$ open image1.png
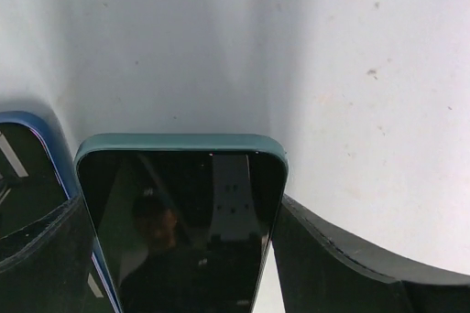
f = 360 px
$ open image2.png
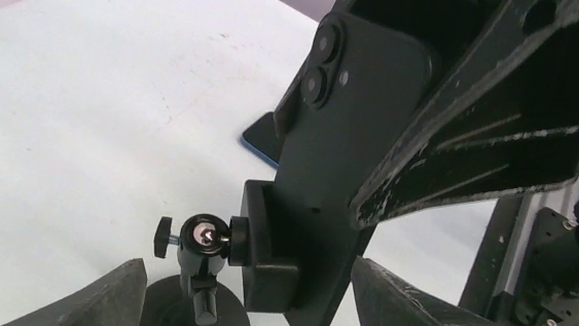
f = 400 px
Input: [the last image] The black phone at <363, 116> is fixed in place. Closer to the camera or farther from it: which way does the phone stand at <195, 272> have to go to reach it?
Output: closer
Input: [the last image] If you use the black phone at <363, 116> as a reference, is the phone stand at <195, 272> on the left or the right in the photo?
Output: left
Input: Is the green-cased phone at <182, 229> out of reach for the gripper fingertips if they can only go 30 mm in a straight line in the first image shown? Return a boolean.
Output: false
